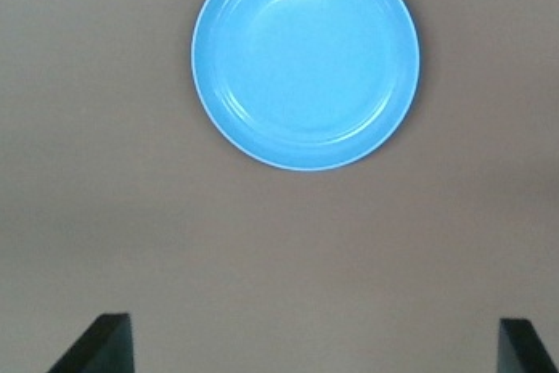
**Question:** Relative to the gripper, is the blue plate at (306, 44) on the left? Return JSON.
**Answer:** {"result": true}

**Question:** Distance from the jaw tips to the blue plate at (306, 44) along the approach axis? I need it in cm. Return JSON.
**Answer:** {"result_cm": 39.9}

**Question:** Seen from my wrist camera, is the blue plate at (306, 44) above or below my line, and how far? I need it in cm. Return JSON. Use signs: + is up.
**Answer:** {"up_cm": 7.0}

